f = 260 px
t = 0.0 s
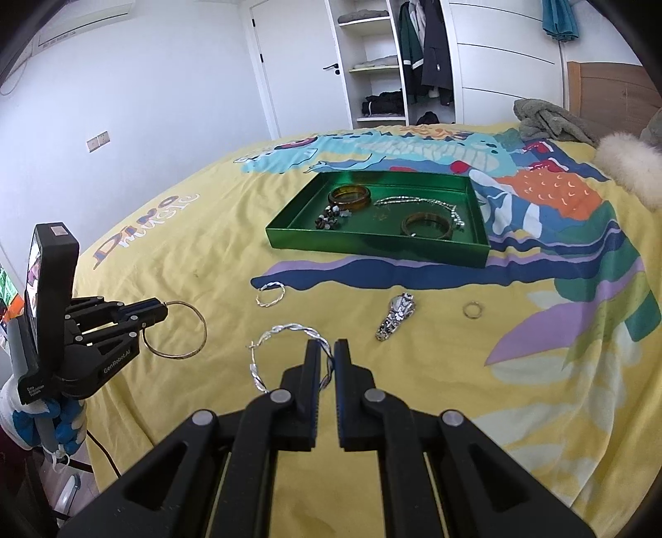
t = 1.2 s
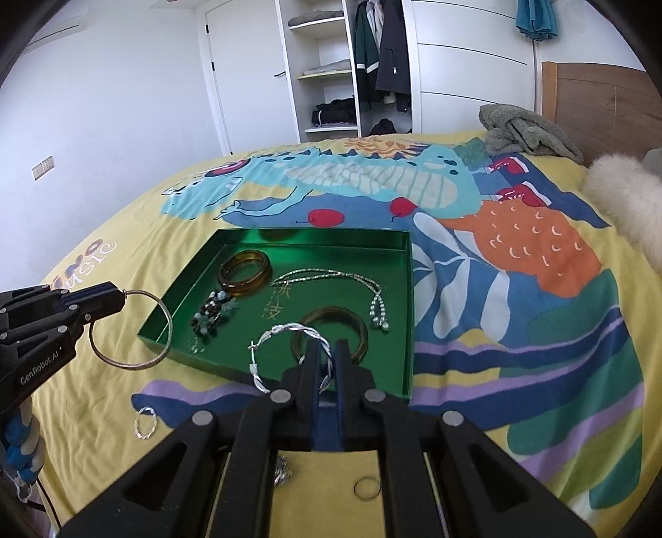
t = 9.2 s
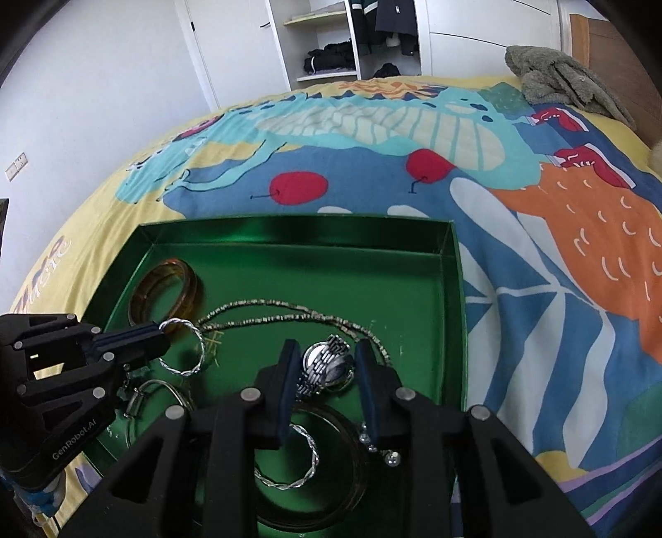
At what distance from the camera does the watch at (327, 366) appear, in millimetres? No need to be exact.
118 millimetres.
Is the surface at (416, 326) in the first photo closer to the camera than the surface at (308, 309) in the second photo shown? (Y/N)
Y.
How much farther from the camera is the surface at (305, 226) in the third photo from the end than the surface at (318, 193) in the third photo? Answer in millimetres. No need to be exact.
170 millimetres.
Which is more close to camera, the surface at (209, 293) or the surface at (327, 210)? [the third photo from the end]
The surface at (209, 293).
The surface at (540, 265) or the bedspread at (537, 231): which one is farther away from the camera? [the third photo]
The bedspread at (537, 231).
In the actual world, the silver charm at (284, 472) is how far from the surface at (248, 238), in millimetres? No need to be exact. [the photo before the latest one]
328 millimetres.
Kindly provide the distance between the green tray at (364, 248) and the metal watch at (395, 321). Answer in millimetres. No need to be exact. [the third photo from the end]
111 millimetres.
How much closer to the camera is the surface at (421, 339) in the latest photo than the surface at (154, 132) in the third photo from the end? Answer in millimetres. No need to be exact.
1199 millimetres.
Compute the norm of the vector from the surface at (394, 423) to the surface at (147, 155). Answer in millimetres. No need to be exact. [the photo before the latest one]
2279 millimetres.
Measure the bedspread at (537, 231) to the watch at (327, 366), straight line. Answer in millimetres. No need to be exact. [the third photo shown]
192 millimetres.
